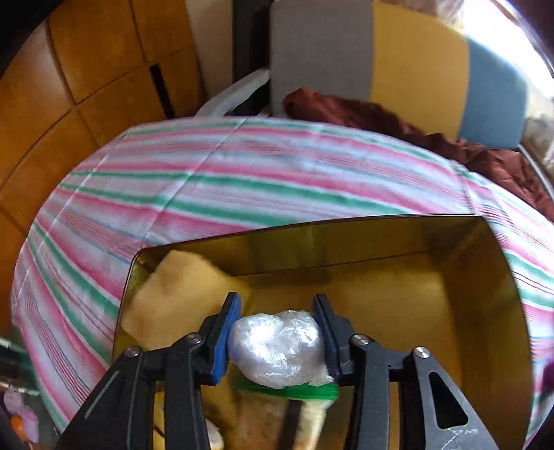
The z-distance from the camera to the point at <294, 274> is 6.3 inches.
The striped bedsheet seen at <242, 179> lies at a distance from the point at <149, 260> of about 5.4 inches.
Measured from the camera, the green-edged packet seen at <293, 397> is 3.9 inches away.
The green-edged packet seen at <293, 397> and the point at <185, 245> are 4.5 inches apart.
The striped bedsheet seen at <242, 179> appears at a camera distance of 9.0 inches.
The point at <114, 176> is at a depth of 11.4 inches.
